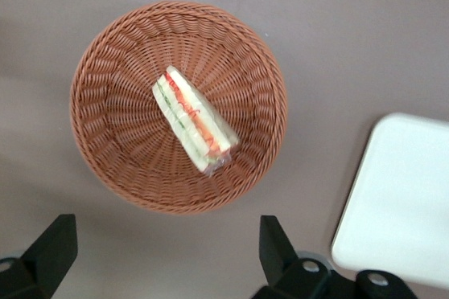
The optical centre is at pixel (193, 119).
(1) Quick one: the sandwich relative to the gripper fingertips, in centimeters, axes x right, y down, z forward?
Solution: [1.2, -5.3, 21.2]
